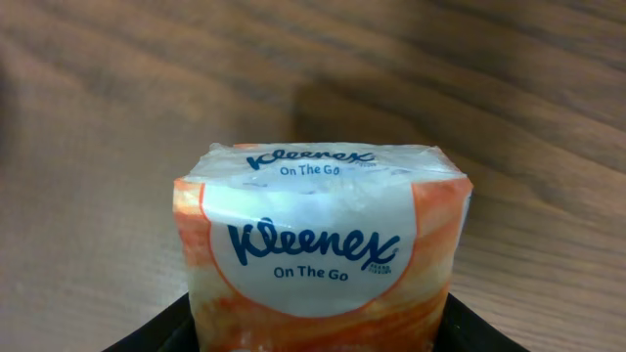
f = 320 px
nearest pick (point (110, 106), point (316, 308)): Point (316, 308).
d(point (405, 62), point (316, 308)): 8.7 centimeters.
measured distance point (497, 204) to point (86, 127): 15.4 centimeters.
